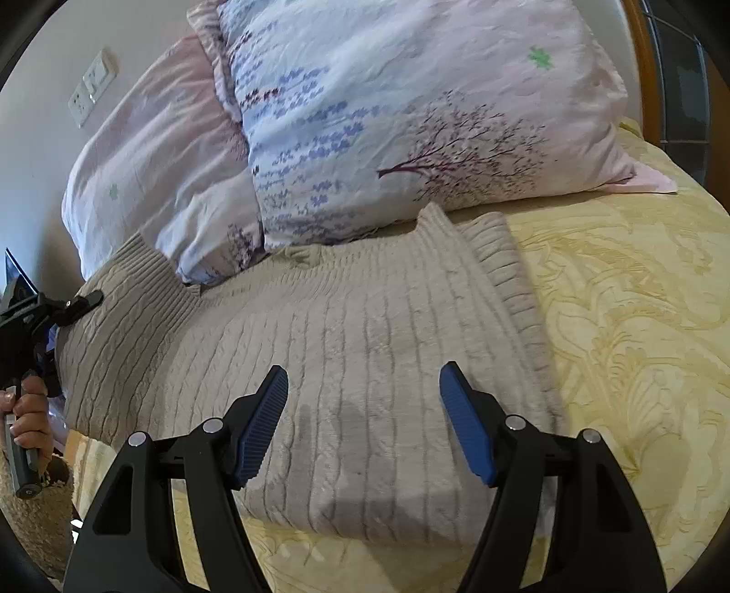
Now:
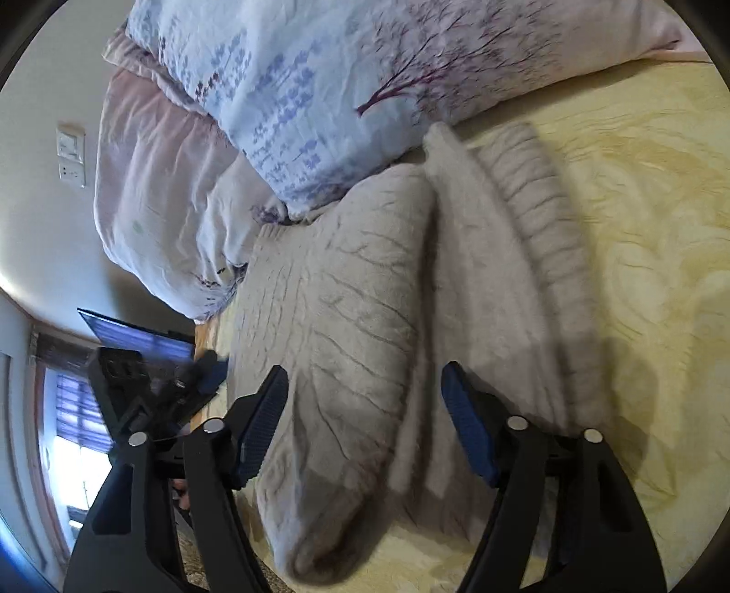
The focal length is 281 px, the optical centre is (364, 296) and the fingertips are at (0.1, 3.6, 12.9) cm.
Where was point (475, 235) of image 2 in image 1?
[455, 278]
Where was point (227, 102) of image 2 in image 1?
[270, 118]
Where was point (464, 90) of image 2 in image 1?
[463, 184]
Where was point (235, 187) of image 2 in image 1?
[225, 199]
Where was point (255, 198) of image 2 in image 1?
[238, 218]
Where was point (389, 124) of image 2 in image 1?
[398, 192]
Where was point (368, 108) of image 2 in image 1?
[388, 173]
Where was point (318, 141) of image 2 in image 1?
[333, 184]
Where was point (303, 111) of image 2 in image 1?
[335, 155]
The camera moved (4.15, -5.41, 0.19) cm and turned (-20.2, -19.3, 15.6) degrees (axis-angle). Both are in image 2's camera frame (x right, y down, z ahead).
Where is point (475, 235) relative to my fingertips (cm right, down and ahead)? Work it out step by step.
In image 1: (455, 278)
Lens distortion: small
Corrected for the turn = (455, 278) rotated by (20.2, 19.3, -15.6) degrees = (570, 107)
Shift in y = 107 − 235 = -128 px
Pixels from centre = 107 − 296 = -189 px
Depth = (focal length × move down − pixels from centre × move ahead) ÷ shift = (281 × (-5.41) − (-189) × 0.19) ÷ (-128) = (-1520.21 − (-35.91)) ÷ (-128) = -1484.3 ÷ (-128) = 11.6 cm
Right of the camera ≈ 5.0 cm
Down from the camera ≈ -2.7 cm
Offset = (right, down, depth) − fingertips = (5.0, -2.7, 11.6) − (0.1, 3.6, 12.9) = (4.9, -6.3, -1.3) cm
Between the fingers? no
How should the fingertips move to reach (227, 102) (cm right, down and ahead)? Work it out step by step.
In image 1: (270, 118)
Lens distortion: too large to triangulate
Depth ≈ 17.5 cm
Right of the camera ≈ -11.6 cm
Down from the camera ≈ -16.4 cm
Offset = (right, down, depth) − fingertips = (-11.6, -16.4, 17.5) − (0.1, 3.6, 12.9) = (-11.7, -20.0, 4.6) cm
Between the fingers? no
